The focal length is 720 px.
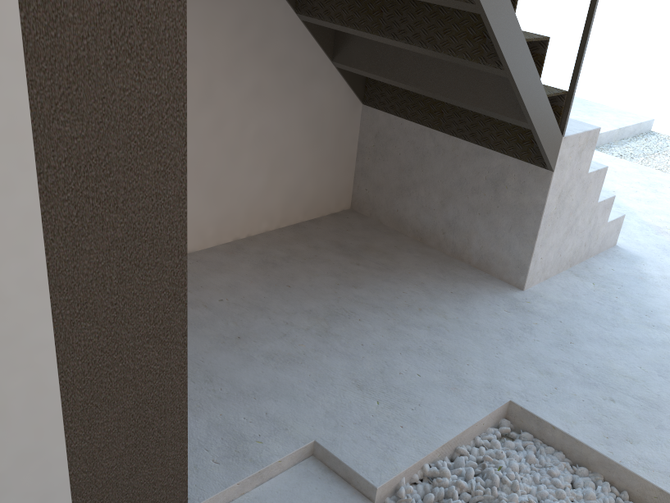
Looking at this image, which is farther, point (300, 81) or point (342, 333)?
point (300, 81)

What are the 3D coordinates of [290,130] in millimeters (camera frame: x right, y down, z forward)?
(-211, -574, 3519)

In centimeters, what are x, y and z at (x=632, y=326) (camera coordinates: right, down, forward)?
(131, 33, 312)

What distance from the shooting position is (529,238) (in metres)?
3.25

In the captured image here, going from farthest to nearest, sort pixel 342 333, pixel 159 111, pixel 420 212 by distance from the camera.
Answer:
pixel 420 212
pixel 342 333
pixel 159 111

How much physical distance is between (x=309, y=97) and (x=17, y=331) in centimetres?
236

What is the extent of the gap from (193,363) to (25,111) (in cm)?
146

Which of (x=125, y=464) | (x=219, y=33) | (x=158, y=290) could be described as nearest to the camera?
(x=158, y=290)

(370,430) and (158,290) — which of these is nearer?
(158,290)

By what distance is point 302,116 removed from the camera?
3.54 metres

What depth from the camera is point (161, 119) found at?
1.44 m

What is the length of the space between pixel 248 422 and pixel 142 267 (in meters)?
0.93

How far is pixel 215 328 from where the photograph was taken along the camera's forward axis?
279cm

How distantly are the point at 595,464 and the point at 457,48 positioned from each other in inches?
60.8

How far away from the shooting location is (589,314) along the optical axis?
3188mm

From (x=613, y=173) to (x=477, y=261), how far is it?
2.19 meters

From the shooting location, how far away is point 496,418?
2.52 metres

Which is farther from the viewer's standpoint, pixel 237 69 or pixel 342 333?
pixel 237 69

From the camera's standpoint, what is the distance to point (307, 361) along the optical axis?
8.68ft

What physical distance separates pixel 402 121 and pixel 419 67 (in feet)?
1.64

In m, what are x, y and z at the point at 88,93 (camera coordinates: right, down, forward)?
(-0.44, -0.28, 1.32)

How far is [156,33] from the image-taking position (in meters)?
1.37

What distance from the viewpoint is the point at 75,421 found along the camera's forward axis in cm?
156
